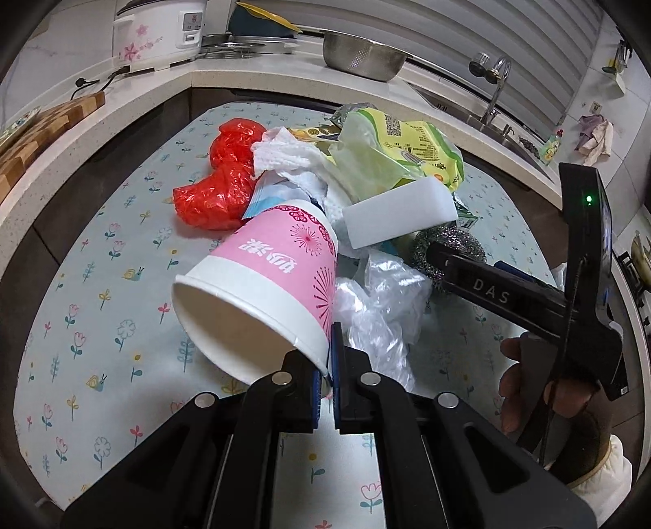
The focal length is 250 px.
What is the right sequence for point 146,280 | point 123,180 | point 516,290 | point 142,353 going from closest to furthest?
point 516,290
point 142,353
point 146,280
point 123,180

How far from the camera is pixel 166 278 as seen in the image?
0.172m

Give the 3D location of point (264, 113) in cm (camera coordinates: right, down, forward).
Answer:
(-11.9, -28.8, 40.7)

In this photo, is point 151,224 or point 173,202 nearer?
point 151,224

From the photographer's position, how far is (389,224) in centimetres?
15.6

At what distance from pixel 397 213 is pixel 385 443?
0.132 meters

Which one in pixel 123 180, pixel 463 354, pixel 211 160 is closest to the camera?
pixel 463 354

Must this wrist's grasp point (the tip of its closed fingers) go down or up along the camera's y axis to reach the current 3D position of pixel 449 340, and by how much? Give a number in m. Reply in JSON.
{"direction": "down", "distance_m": 0.032}

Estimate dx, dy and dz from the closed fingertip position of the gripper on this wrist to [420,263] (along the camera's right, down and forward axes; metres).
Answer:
(0.081, -0.036, 0.075)

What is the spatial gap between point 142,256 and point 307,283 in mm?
174

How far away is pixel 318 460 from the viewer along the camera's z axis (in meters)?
0.121

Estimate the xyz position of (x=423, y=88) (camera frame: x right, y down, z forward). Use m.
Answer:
(0.391, -0.707, 0.774)

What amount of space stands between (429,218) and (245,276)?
112 millimetres

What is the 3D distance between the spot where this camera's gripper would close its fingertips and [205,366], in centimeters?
8.7

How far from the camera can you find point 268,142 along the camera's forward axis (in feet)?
0.665

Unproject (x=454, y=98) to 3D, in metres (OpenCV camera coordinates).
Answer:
(0.550, -0.715, 0.802)

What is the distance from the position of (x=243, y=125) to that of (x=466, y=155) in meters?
0.503

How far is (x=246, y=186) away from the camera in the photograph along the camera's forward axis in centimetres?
19.4

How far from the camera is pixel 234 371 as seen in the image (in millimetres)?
122

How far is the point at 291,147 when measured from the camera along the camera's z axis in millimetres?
197

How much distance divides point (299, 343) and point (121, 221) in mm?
244

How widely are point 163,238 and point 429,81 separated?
3.577 feet

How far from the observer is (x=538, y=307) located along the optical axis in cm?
9.0

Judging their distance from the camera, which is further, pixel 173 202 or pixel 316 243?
pixel 173 202

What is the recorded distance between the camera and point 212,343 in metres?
0.121

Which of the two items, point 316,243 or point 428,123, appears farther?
point 428,123

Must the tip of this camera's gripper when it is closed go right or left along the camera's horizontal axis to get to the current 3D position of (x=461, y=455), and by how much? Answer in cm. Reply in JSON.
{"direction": "right", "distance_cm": 3.3}
